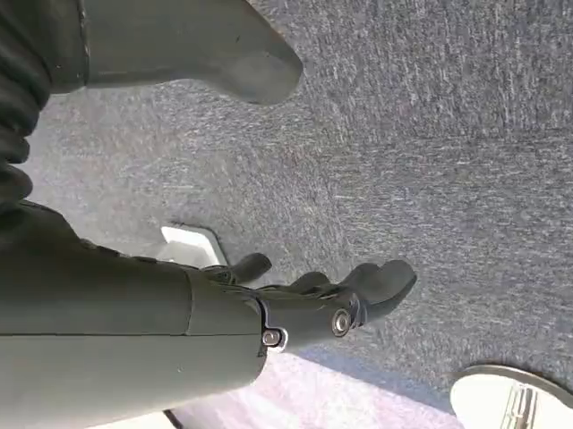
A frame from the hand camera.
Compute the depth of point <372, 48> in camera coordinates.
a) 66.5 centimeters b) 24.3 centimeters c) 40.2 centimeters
a)
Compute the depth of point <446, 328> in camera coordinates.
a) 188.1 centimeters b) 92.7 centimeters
b)
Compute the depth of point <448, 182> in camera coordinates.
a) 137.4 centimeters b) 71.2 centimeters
b)
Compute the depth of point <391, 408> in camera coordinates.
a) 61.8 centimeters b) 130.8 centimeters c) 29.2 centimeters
b)
